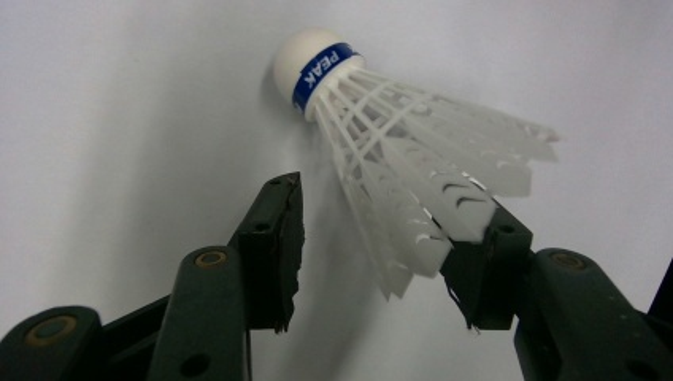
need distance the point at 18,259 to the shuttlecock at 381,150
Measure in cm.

14.4 centimeters

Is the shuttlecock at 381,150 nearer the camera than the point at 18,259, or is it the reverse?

the shuttlecock at 381,150

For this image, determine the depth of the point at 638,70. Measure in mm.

129 millimeters

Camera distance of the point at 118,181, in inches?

5.0 inches

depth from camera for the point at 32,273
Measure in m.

0.130 meters

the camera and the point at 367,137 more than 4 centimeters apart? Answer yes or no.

yes

